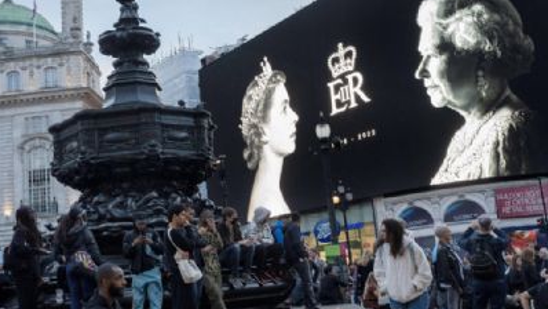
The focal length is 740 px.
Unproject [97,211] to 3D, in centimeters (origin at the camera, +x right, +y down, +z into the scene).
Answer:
(-263, 85, 1095)

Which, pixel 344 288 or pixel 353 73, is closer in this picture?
pixel 344 288

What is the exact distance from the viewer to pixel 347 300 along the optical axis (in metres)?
21.2

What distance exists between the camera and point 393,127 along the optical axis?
124ft

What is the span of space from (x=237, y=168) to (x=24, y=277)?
1625 inches

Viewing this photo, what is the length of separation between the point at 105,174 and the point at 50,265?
1.65 meters

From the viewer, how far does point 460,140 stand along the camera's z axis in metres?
35.7

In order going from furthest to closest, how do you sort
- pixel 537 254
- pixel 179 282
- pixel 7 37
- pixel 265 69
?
pixel 7 37, pixel 265 69, pixel 537 254, pixel 179 282

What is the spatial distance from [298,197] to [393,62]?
35.3ft

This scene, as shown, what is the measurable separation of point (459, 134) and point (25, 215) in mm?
29725

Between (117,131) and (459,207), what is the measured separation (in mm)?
27575

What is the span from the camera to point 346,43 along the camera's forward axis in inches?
1573

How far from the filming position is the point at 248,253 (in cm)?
1092

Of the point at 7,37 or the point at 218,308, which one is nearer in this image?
the point at 218,308

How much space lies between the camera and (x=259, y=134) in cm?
4722

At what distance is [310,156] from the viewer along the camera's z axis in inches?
1710

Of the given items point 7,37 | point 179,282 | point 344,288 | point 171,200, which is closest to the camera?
point 179,282

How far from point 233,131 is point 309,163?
8192 mm

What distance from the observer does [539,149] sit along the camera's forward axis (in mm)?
34488

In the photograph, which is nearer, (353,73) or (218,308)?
(218,308)

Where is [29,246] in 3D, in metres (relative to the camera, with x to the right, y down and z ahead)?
(-2.78, 1.04, 8.36)

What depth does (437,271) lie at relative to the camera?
10508 mm

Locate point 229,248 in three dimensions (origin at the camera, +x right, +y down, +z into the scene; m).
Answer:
(-0.64, 1.34, 10.64)
